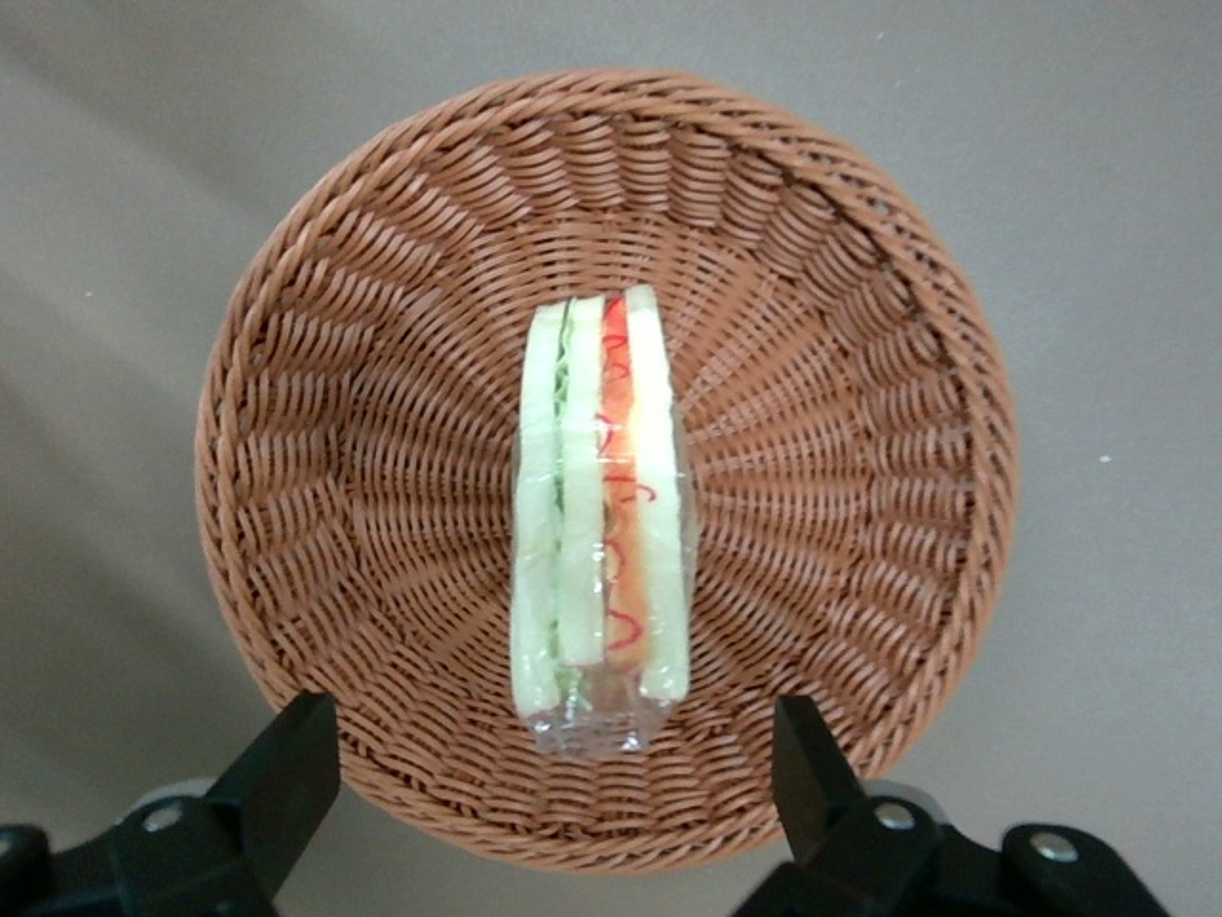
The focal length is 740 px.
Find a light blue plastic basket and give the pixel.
Light blue plastic basket not found
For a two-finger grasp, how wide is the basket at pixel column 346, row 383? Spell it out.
Twenty-nine centimetres
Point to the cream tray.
Cream tray not visible
